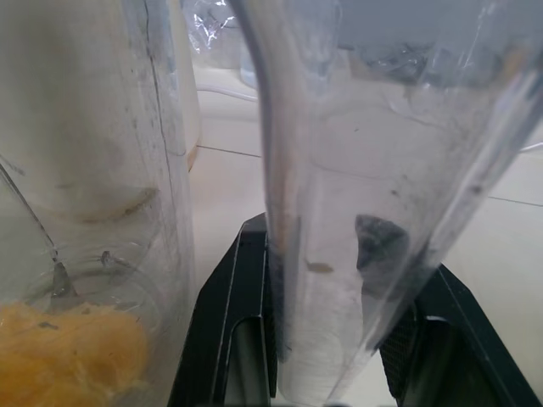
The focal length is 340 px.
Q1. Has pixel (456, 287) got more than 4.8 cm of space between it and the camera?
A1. Yes.

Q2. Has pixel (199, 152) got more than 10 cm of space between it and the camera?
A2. Yes.

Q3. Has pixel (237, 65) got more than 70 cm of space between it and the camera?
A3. No.

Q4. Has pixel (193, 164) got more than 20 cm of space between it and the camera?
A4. Yes.

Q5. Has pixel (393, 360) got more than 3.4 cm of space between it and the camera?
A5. Yes.

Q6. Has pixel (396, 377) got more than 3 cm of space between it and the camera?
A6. Yes.

